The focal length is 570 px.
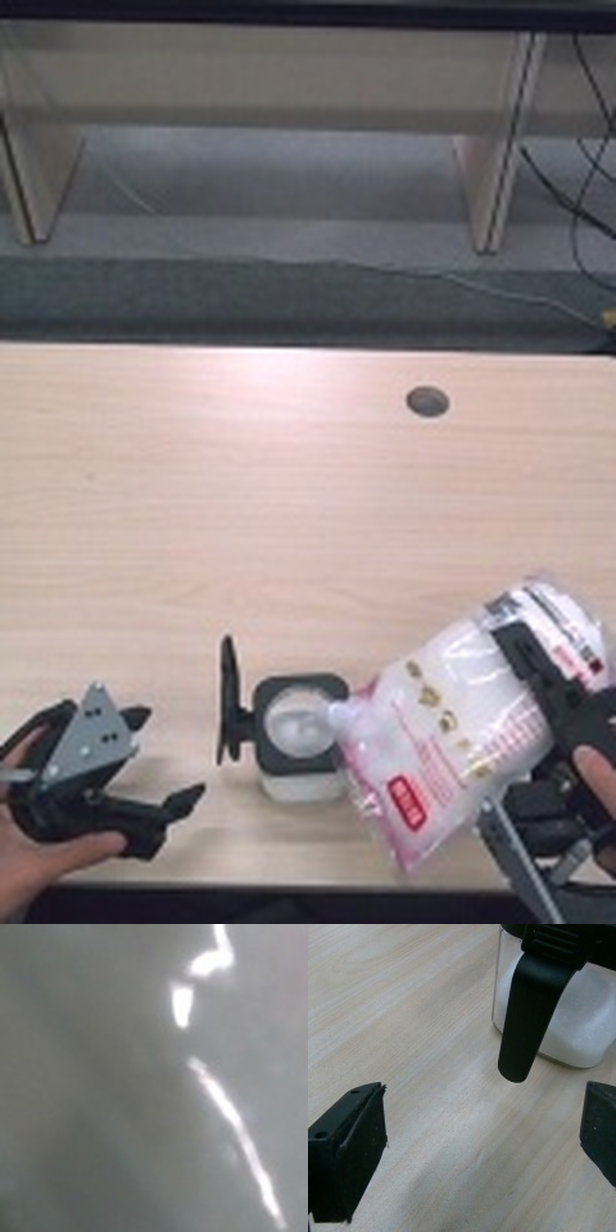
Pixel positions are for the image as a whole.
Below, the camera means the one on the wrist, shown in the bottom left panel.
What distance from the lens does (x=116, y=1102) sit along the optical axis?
51mm

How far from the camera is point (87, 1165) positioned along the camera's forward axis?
0.05 m

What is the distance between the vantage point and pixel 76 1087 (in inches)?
2.03

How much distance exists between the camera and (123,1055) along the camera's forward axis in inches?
2.02

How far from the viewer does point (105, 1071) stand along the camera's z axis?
51mm

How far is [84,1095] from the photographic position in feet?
0.17

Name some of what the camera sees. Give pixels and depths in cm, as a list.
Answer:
- bag (155,1150): 5.1 cm

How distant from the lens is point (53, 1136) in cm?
5.1

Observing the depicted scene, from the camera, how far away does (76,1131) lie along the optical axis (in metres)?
0.05
